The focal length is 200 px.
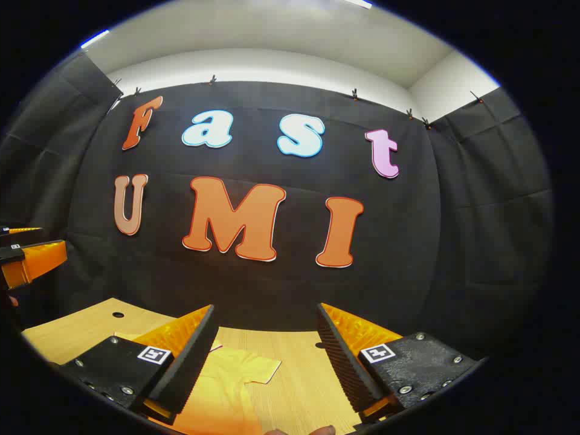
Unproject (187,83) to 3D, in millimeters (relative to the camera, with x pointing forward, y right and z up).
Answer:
(798, -588, 964)

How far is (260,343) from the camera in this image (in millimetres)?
581

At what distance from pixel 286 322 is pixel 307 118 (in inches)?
42.72

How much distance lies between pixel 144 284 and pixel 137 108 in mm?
1149

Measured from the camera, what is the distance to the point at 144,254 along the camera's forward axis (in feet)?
2.073

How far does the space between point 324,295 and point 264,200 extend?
1.621 feet

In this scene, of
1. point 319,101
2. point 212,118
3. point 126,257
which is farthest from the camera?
point 319,101

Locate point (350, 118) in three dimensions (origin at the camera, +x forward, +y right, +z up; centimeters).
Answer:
(91.2, 35.3, 62.0)

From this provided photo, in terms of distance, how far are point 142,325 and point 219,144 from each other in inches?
36.51

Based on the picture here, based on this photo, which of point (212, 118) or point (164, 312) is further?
point (212, 118)

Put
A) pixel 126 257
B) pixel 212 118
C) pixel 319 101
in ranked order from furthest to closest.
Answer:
1. pixel 319 101
2. pixel 212 118
3. pixel 126 257

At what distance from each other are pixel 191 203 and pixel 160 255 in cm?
27.7

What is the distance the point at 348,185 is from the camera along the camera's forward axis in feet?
2.640

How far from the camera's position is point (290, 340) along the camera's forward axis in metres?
0.630

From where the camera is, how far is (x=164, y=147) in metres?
0.707

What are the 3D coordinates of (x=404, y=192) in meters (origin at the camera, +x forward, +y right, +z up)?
(0.855, 0.586, 0.145)

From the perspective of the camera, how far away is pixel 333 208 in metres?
0.764

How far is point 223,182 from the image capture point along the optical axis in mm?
713

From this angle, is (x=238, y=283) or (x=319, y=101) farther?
(x=319, y=101)

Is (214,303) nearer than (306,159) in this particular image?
Yes

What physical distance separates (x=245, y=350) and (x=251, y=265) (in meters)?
0.368

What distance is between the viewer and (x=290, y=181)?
0.764 meters

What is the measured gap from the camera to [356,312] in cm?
73.5
